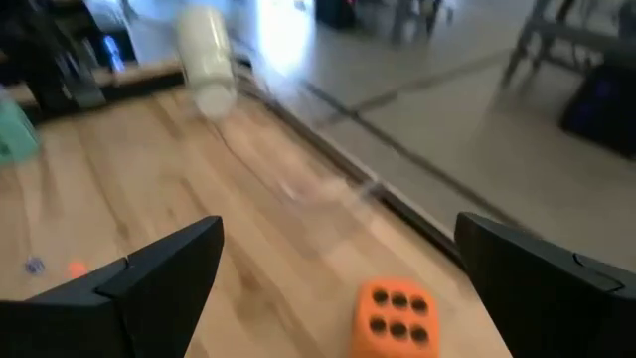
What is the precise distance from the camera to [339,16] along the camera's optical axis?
3449 mm

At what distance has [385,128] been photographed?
7.271 feet

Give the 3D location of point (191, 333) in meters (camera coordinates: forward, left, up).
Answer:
(0.085, 0.033, -0.041)

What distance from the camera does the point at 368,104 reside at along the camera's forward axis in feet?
8.014

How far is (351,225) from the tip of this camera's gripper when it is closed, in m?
0.386

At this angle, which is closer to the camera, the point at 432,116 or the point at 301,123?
the point at 301,123

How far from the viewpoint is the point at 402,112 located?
2.384m

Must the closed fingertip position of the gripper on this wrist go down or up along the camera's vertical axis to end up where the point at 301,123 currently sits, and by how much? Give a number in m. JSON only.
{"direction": "up", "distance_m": 0.124}

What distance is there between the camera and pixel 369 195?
0.537m

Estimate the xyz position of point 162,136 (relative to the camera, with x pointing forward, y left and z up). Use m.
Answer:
(0.627, 0.299, 0.077)

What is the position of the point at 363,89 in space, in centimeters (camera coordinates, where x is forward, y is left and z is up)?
(261.3, -37.9, 70.5)

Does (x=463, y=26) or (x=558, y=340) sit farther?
(x=463, y=26)

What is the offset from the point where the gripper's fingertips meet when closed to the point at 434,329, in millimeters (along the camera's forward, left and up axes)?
(190, -100, -124)

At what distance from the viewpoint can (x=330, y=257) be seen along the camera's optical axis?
446mm

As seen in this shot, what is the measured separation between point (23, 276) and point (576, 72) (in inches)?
132.49

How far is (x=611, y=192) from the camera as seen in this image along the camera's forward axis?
72.71 inches

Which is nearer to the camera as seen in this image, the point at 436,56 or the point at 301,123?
the point at 301,123

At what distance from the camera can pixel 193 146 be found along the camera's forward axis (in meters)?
0.608

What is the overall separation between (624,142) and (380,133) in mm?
1601

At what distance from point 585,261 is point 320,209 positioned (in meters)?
0.441

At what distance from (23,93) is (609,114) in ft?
9.543

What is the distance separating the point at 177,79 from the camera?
0.770 metres

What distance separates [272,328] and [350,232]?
174 mm

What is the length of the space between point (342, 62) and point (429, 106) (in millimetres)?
968

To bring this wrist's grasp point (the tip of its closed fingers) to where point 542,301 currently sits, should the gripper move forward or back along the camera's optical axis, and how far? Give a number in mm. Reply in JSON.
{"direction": "back", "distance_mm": 34}

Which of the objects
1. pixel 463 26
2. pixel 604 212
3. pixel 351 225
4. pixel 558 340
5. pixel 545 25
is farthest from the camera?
pixel 463 26

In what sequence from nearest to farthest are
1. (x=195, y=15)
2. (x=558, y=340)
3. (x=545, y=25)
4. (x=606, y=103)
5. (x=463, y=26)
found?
(x=558, y=340) → (x=195, y=15) → (x=606, y=103) → (x=545, y=25) → (x=463, y=26)
